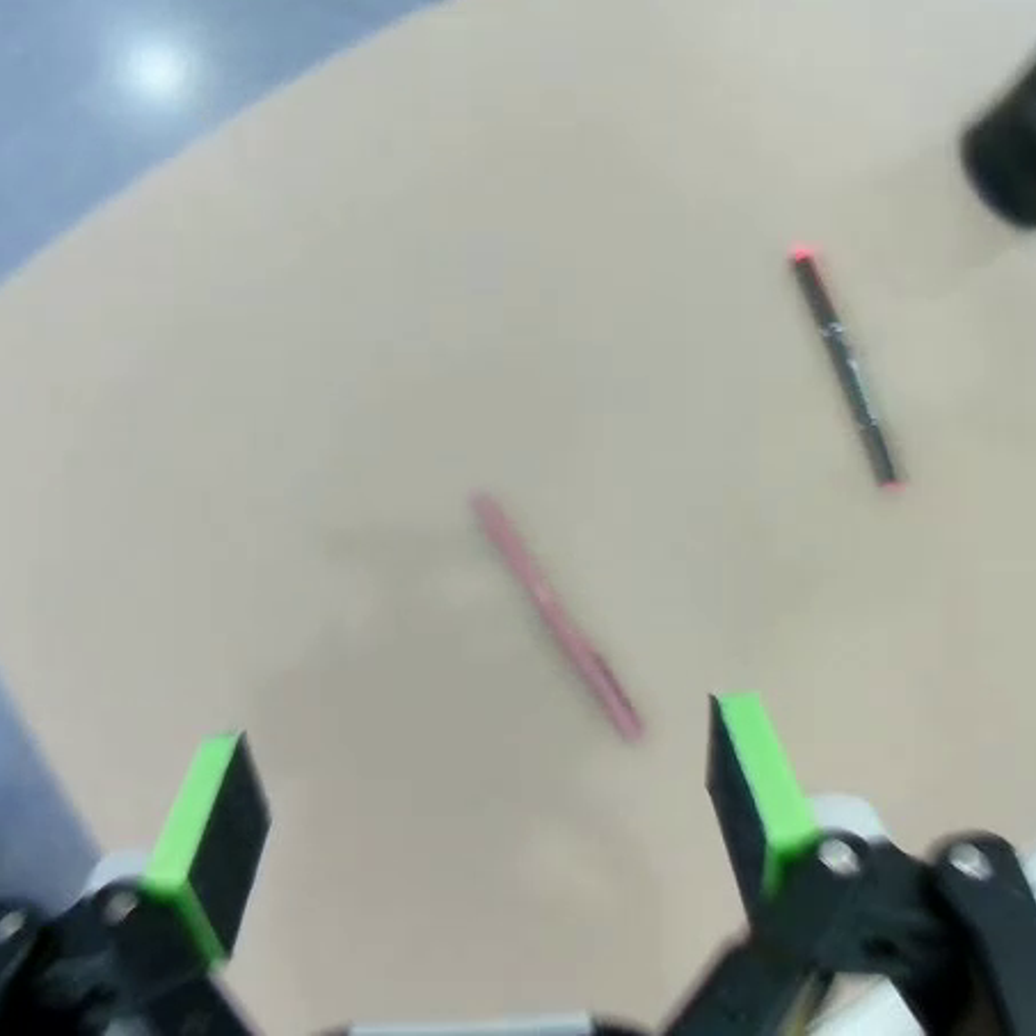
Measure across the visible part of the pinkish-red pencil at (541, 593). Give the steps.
True size ≈ 14.3 cm
Endpoints: (474, 494), (639, 737)
Size in pixels = √((639 - 474)² + (737 - 494)²) = 294 px
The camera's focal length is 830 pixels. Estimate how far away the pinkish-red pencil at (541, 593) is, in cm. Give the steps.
Depth = focal length × true size / size in pixels = 830 × 14.3 / 294 = 40.4 cm
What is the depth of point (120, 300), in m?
0.421
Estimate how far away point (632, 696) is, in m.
0.392
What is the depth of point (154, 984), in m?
0.082
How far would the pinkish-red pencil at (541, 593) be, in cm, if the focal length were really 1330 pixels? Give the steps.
Depth = focal length × true size / size in pixels = 1330 × 14.3 / 294 = 64.7 cm
